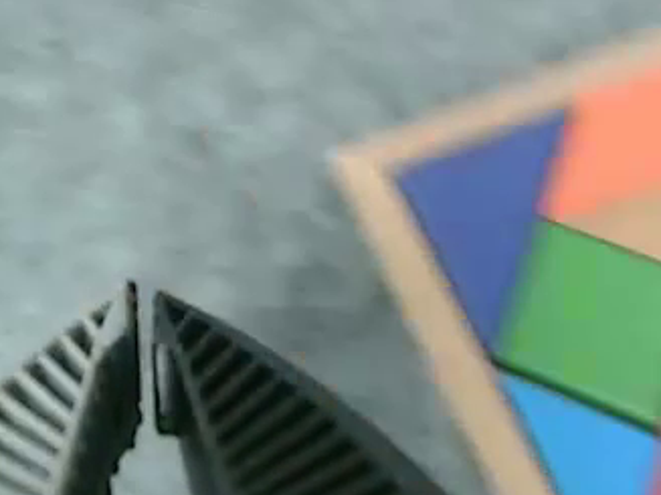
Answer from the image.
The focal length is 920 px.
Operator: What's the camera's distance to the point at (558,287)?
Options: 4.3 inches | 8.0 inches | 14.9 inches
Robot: 8.0 inches
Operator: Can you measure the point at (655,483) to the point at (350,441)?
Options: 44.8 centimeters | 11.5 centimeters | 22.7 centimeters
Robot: 11.5 centimeters
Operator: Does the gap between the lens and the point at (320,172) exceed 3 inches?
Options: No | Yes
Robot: Yes
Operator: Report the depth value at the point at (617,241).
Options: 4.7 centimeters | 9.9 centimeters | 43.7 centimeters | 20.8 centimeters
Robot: 20.8 centimeters
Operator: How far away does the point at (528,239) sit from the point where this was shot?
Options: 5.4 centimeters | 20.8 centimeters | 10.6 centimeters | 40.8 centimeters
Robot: 20.8 centimeters
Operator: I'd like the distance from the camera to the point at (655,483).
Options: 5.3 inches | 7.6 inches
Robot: 7.6 inches
